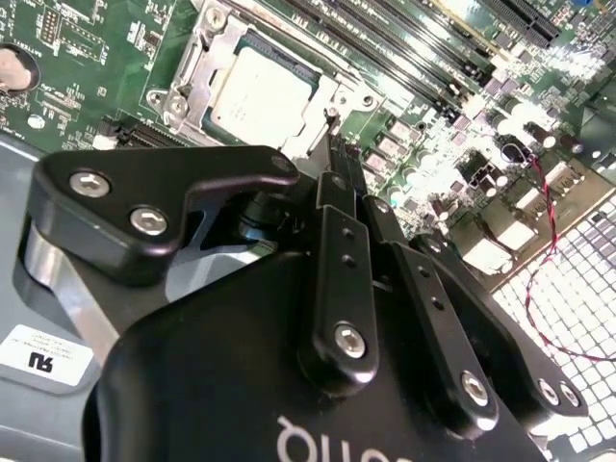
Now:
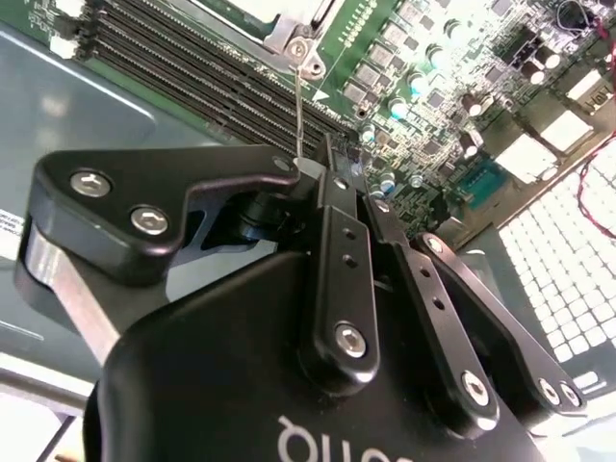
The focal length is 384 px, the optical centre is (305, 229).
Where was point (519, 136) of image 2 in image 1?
[479, 238]
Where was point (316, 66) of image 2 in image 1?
hidden
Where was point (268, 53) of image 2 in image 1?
hidden
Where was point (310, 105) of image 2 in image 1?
hidden
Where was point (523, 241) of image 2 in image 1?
hidden
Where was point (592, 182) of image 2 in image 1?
[539, 280]
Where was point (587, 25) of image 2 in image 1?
[524, 160]
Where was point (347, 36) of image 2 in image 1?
hidden
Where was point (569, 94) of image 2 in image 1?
[517, 205]
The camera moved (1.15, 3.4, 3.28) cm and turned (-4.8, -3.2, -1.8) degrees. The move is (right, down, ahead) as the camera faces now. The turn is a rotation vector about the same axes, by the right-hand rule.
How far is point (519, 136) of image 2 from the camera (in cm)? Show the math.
Match in image 1: (479, 238)
Lens distortion: small
Corrected for the turn = (479, 238) rotated by (4.8, 3.2, 1.8) degrees = (506, 212)
Parallax in y = 212 - 136 = 76 px
Pixels from centre = 212 - 229 = -17 px
Depth = (focal length * move down - pixels from centre * move ahead) / parallax = (384 * 3.4 - (-17) * 3.28) / 76 = (1305.6 - (-55.76)) / 76 = 1361.36 / 76 = 17.9 cm
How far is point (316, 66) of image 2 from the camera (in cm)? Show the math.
Match in image 1: hidden, so can't triangulate
Estimated depth ≈ 18.8 cm
